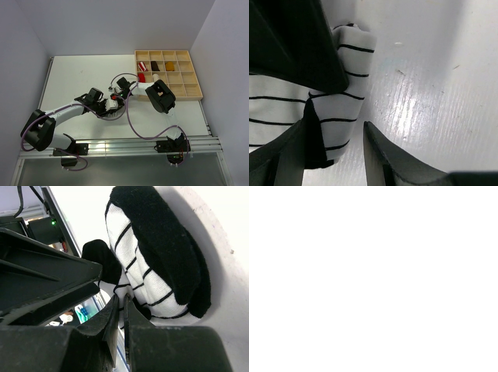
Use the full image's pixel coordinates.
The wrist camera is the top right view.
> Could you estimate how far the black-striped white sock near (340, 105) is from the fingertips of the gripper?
About 0.5 inches.
